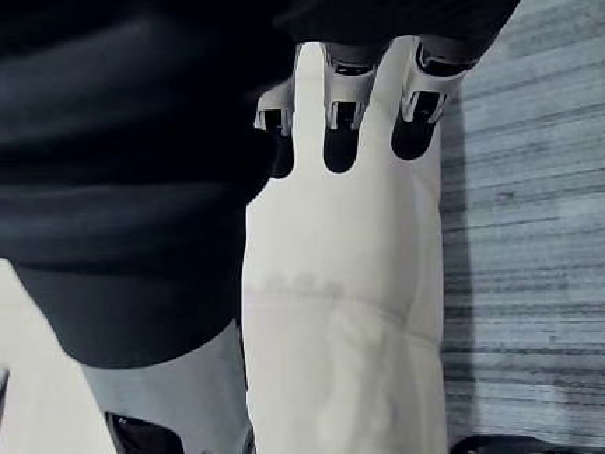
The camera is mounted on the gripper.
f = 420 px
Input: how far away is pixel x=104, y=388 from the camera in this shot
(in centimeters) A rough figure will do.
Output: 7
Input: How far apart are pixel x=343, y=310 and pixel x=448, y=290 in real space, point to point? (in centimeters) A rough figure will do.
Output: 36
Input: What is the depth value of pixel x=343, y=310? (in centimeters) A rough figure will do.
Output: 34
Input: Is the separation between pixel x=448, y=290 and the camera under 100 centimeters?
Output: Yes.
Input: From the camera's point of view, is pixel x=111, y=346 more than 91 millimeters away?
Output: No.
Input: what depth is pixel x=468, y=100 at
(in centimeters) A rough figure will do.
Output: 77
